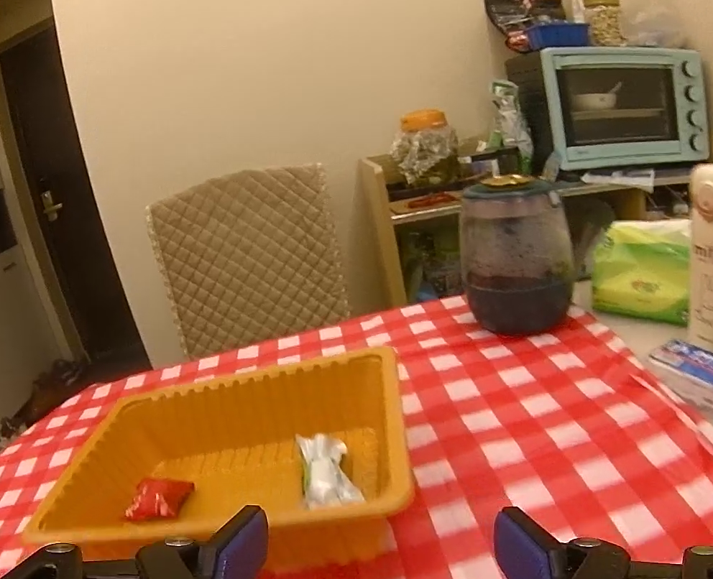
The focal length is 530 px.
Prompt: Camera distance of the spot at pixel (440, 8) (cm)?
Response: 134 cm

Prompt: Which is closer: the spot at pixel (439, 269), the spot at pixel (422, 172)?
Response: the spot at pixel (422, 172)

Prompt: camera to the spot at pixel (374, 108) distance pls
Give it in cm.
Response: 140 cm

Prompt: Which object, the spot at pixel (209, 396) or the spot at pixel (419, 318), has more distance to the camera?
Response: the spot at pixel (419, 318)

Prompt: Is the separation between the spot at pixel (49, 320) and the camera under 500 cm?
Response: yes

